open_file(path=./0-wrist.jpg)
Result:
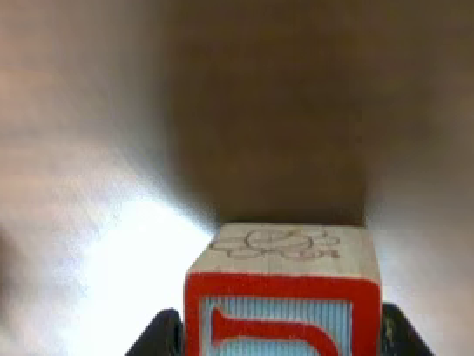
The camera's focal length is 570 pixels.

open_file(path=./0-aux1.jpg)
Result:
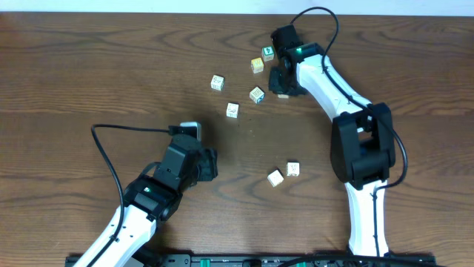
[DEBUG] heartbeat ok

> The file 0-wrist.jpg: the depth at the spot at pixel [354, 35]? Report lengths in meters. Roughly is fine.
0.11
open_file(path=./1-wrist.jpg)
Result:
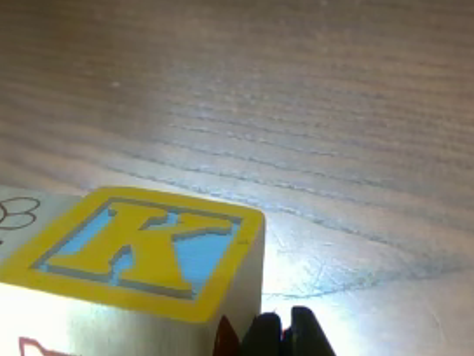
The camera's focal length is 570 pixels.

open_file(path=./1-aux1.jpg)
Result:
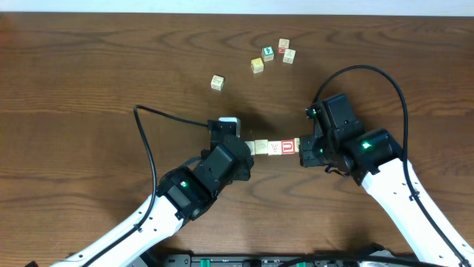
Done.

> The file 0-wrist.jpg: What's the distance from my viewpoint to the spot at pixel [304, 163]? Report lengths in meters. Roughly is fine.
0.12
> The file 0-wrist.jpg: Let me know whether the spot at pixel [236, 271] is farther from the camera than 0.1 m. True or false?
false
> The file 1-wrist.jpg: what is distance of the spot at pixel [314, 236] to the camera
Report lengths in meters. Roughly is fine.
0.25
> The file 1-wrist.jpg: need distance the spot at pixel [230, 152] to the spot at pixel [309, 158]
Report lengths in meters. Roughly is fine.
0.04
